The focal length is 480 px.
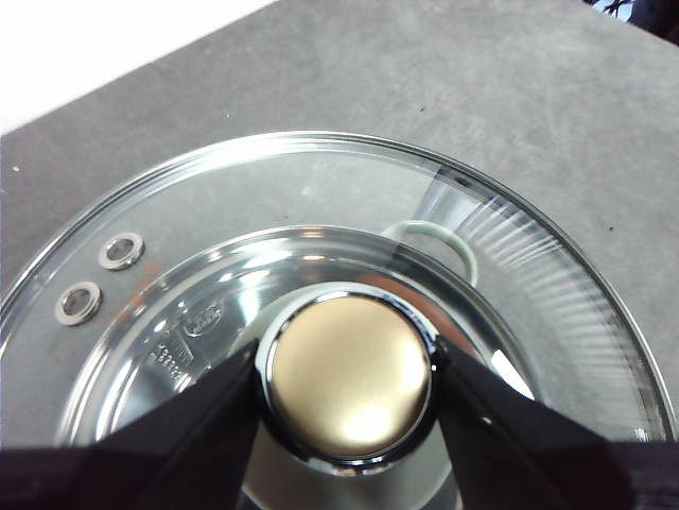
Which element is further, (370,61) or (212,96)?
(370,61)

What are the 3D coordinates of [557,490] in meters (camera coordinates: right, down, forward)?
(0.028, 0.032, 0.065)

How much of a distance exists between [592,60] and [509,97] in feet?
0.494

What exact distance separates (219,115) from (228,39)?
14.3 centimetres

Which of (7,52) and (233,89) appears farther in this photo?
(233,89)

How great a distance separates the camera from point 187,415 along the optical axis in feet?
0.290

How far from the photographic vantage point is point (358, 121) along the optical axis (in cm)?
55.4

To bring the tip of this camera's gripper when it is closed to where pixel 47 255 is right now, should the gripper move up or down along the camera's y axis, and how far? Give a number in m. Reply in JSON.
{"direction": "up", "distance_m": 0.027}

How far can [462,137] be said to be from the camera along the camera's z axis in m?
0.549

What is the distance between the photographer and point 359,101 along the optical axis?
57.3cm

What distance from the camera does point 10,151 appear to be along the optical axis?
49.8cm

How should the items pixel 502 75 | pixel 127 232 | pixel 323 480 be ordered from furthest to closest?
pixel 502 75, pixel 127 232, pixel 323 480

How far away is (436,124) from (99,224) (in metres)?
0.448

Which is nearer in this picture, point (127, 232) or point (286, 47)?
point (127, 232)

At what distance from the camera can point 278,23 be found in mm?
650

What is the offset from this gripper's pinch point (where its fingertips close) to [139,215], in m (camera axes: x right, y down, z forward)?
(-0.082, -0.043, 0.058)

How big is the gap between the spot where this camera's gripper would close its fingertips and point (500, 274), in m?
0.133

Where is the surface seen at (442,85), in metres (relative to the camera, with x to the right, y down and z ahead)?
(0.118, -0.210, 0.598)

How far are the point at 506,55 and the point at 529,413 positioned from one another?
64.5cm

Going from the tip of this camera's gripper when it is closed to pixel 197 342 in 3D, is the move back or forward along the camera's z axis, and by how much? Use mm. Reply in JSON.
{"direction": "forward", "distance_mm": 57}

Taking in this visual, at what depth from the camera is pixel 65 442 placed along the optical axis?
0.555 ft

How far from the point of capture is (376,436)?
0.331 ft

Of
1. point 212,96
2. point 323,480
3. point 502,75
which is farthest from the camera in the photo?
point 502,75

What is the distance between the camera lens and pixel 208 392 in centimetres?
9.8

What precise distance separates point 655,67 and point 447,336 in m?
0.641

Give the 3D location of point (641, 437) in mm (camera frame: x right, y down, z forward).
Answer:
(98, 61, 162)

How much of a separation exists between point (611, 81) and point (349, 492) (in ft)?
2.189
